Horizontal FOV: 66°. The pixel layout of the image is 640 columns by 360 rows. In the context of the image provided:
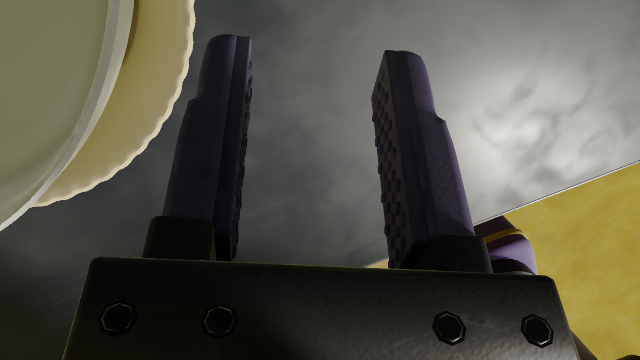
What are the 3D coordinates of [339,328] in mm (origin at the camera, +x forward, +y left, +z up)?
(67, -3, -20)

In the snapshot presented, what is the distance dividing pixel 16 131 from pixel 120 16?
80 mm

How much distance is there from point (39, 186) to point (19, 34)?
0.06m

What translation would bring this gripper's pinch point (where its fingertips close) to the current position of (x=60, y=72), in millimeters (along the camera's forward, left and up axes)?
(53, 93, 10)

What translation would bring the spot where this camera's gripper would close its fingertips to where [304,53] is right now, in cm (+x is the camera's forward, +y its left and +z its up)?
(10.5, 0.6, 3.1)

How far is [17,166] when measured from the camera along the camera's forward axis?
0.19 metres

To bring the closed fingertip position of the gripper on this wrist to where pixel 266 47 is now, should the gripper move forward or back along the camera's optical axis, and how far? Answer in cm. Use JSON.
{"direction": "forward", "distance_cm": 10.1}

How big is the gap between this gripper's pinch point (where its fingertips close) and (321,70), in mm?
112

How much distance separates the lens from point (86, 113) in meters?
0.15

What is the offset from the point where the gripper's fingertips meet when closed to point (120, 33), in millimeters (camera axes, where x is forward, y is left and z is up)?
(18, 57, 14)

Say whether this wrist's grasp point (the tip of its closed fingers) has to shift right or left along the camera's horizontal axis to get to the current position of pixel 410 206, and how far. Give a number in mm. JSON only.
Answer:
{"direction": "right", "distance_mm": 18}

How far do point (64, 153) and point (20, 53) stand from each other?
0.06 m

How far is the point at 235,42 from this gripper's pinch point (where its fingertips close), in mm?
22

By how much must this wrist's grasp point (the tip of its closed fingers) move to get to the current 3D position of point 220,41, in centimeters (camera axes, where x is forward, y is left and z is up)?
(-1.2, 2.2, 0.4)

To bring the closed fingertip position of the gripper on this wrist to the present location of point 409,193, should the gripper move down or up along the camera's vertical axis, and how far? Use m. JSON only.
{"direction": "down", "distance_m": 0.031}

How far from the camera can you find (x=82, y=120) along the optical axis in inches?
5.80

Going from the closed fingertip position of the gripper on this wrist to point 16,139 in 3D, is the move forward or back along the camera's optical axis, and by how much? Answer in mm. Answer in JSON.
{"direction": "forward", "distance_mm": 61}

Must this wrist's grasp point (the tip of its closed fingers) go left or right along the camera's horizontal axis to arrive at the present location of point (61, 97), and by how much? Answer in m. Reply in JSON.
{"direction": "left", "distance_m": 0.094}

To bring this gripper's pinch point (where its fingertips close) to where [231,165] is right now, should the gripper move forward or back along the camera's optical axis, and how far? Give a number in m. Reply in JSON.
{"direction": "back", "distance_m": 0.033}

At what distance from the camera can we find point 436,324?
2.71 inches
